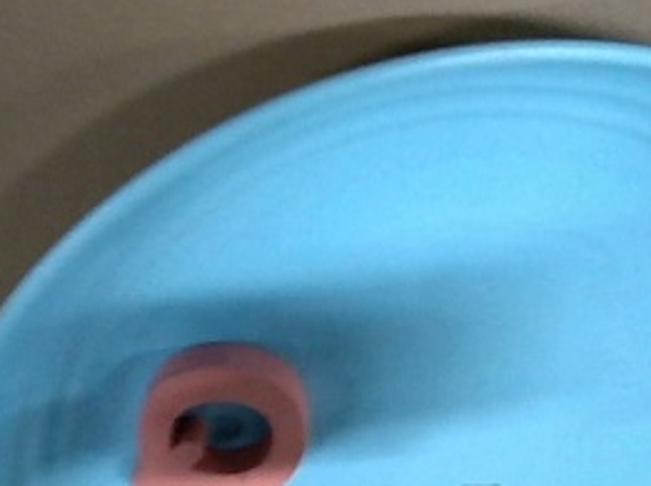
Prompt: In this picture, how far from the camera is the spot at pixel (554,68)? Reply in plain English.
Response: The camera sees the spot at pixel (554,68) at a depth of 140 mm.

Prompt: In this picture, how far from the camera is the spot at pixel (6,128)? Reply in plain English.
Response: The camera sees the spot at pixel (6,128) at a depth of 156 mm.

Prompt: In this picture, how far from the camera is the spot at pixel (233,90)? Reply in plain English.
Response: The camera sees the spot at pixel (233,90) at a depth of 157 mm.

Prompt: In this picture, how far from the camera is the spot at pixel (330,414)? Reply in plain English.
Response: The camera sees the spot at pixel (330,414) at a depth of 188 mm.

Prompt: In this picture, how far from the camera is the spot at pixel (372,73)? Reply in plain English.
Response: The camera sees the spot at pixel (372,73) at a depth of 133 mm.

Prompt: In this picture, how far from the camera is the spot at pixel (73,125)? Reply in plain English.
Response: The camera sees the spot at pixel (73,125) at a depth of 157 mm.

